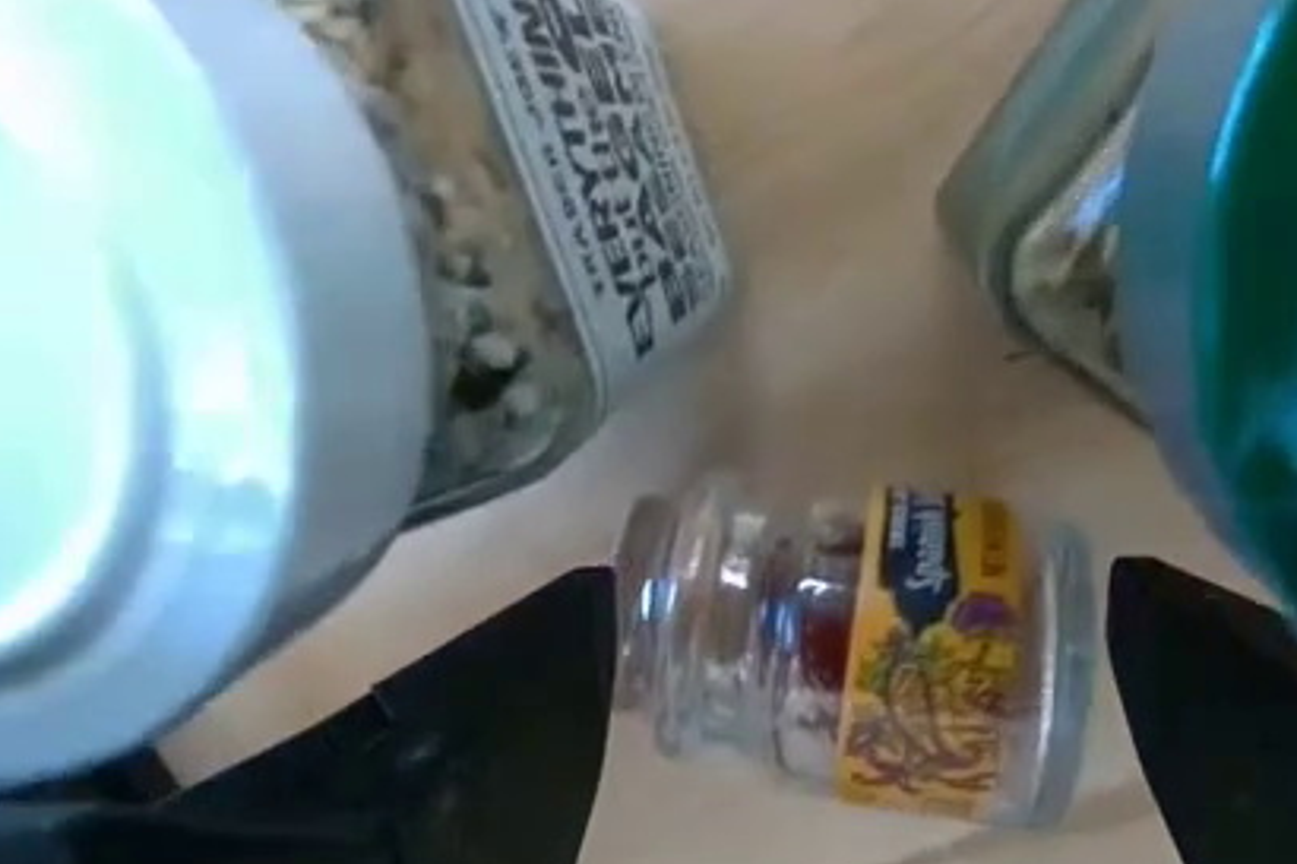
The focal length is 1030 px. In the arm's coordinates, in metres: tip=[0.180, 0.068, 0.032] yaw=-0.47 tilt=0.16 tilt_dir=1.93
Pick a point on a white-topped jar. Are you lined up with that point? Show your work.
White-topped jar: at (55, 321)
Spot straight below the gripper: (851, 600)
Offset right in the picture ≈ -0.031 m
Offset up in the picture ≈ 0.039 m
Picture right, in the arm's axes = (cos(yaw), sin(yaw)) = (cos(-0.47), sin(-0.47)) = (0.892, -0.453)
Picture up, in the arm's axes = (-sin(yaw), cos(yaw)) = (0.453, 0.892)
Move = offset right × picture right + offset up × picture up = -0.031 × (0.892, -0.453) + 0.039 × (0.453, 0.892) = (-0.010, 0.049) m
Target = tip + move = (0.180, 0.068) + (-0.010, 0.049) = (0.170, 0.117) m
Distance to move = √((-0.010)² + 0.049²) = 0.050 m
Lined up (within 0.02 m)? 0.050 ≥ 0.02, so no
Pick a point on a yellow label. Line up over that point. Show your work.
Yellow label: at (865, 659)
Spot straight below the gripper: (851, 600)
Offset right in the picture ≈ 0.001 m
Offset up in the picture ≈ -0.005 m
Picture right, in the arm's axes = (cos(yaw), sin(yaw)) = (cos(-0.47), sin(-0.47)) = (0.892, -0.453)
Picture up, in the arm's axes = (-sin(yaw), cos(yaw)) = (0.453, 0.892)
Move = offset right × picture right + offset up × picture up = 0.001 × (0.892, -0.453) + (-0.005) × (0.453, 0.892) = (-0.001, -0.005) m
Target = tip + move = (0.180, 0.068) + (-0.001, -0.005) = (0.179, 0.063) m
Distance to move = √((-0.001)² + (-0.005)²) = 0.005 m
Lined up to begin with (within 0.02 m)? 0.005 < 0.02, so yes
